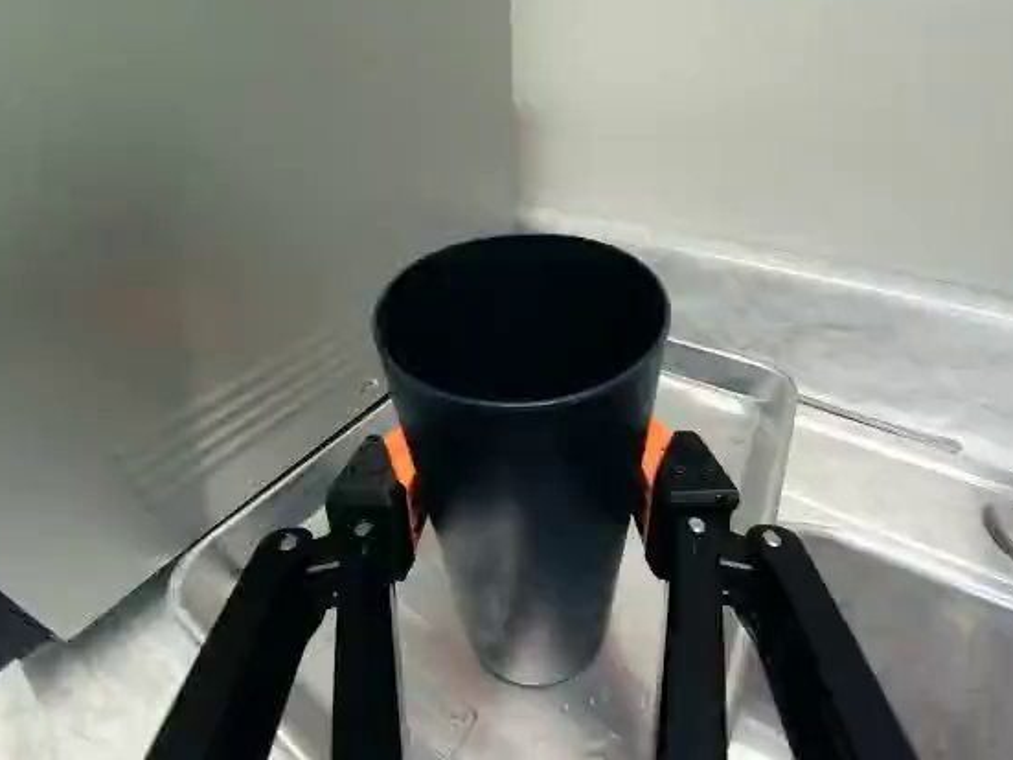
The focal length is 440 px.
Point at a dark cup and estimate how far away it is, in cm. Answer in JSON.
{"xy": [519, 341], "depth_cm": 15.8}
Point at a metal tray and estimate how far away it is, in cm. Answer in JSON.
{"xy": [723, 396], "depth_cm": 33.0}
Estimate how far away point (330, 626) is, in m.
0.197
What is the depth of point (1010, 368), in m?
0.267
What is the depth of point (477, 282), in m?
0.146
